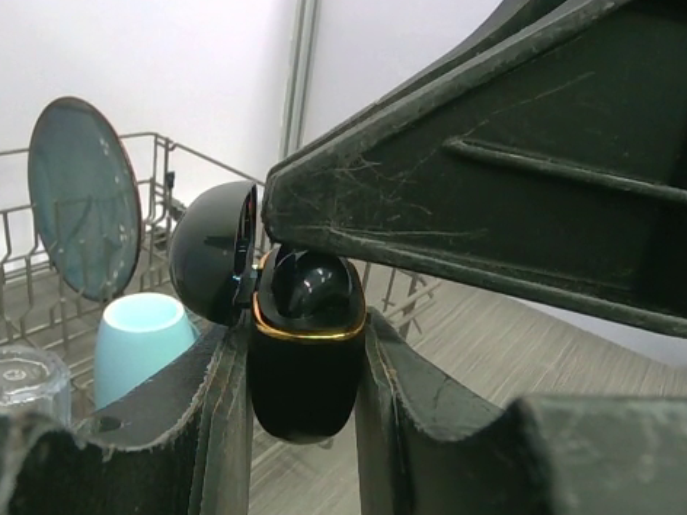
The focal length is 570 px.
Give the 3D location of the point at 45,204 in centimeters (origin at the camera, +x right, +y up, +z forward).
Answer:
(-32.5, 5.8, 60.6)

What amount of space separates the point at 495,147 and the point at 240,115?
34.32 inches

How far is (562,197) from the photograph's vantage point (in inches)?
4.18

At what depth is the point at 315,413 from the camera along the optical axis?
0.377 feet

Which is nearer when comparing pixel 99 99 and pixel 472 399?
pixel 472 399

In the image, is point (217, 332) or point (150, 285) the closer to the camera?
point (217, 332)

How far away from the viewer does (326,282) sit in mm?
108

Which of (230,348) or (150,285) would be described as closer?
(230,348)

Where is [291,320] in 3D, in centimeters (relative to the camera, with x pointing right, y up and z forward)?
(-1.0, -1.2, 10.4)

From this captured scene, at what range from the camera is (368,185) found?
10.2cm

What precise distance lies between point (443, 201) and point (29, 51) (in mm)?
675

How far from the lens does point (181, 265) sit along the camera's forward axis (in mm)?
97

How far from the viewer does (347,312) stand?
110 millimetres

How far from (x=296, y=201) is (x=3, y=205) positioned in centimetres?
67.3

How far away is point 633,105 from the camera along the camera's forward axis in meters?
0.10

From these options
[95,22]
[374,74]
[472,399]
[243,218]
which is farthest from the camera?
[374,74]

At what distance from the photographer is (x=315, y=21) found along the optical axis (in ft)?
3.10

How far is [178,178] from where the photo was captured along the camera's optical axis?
868mm

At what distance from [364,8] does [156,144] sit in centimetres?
39.9

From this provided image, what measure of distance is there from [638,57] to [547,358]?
0.65 meters

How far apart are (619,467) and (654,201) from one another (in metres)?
0.09

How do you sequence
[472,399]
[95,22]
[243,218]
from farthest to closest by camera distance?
[95,22]
[243,218]
[472,399]

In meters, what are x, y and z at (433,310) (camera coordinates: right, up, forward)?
(0.117, -0.070, 0.760)
